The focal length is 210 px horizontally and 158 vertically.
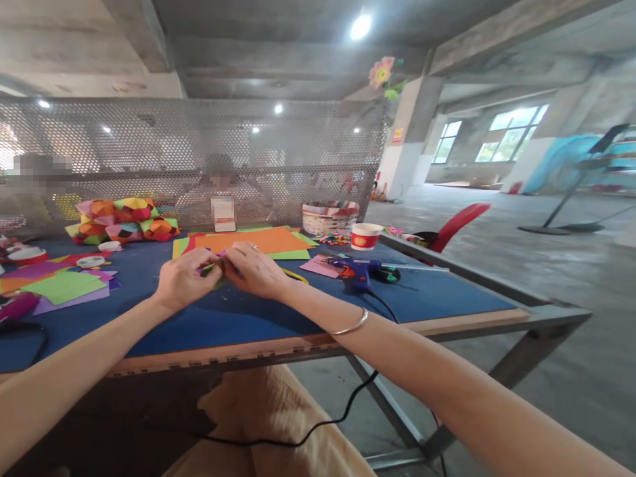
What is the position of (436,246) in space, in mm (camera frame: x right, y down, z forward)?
(589, 58, 1346)

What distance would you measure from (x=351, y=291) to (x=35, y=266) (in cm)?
72.7

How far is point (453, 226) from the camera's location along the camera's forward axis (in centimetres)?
135.8

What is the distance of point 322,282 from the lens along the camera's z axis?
0.431 meters

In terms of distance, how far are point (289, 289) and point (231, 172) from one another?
47.12 inches

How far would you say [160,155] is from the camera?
5182mm

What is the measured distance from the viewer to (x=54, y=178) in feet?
2.496

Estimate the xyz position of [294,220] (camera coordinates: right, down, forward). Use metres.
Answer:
(-0.095, -0.094, 0.874)

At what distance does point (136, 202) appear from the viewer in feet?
1.606

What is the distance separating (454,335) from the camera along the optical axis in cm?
37.1

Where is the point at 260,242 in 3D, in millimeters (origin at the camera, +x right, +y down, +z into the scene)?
(-159, 15, 590)

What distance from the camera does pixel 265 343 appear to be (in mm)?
256

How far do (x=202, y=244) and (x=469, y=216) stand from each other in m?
1.321

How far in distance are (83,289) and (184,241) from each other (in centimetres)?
29.3

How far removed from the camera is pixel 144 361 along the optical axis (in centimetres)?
20.0

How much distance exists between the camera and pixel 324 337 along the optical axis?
291mm

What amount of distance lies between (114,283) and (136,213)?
29.1 centimetres
